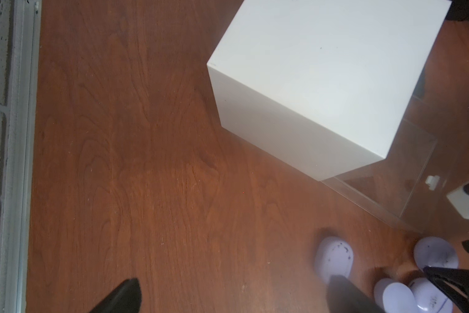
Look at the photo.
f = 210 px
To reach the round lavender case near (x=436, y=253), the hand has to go right.
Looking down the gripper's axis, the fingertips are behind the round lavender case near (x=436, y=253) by 0.130 m.
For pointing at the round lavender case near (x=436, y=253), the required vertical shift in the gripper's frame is down.
